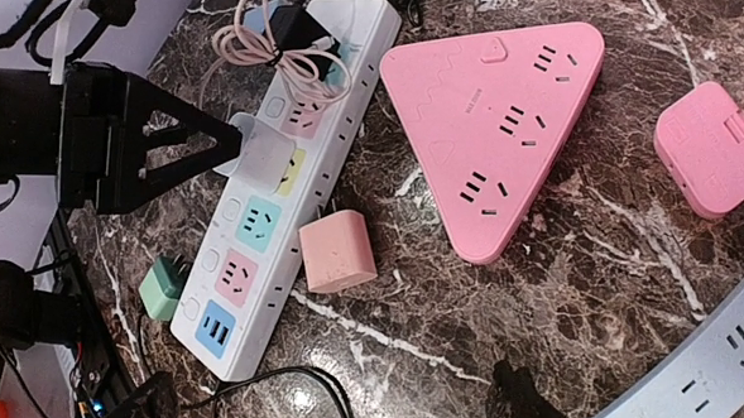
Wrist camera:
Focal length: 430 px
> As seen from the wrist camera, should the power strip seen at [248, 262] be pushed left or right so that it lines up with the gripper?
right
> If the robot picked up the pink charger seen at [700, 138] and carried it over to the power strip seen at [248, 262], would it move up or down in the image?
down
> If the goal is to move the gripper toward the pink charger seen at [700, 138], is the correct sideways direction left or right?
right
> The power strip seen at [248, 262] is the goal; which way does the pink charger seen at [700, 138] move relative to the camera: farther or closer?
farther
